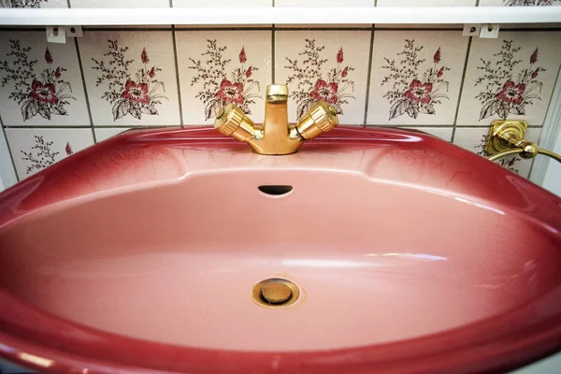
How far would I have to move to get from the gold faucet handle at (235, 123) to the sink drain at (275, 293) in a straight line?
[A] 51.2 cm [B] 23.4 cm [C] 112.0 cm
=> B
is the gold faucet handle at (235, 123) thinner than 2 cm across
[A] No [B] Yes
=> A
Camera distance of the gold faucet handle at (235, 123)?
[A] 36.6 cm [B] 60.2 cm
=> B
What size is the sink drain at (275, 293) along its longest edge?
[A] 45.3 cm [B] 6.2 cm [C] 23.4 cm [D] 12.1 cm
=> B
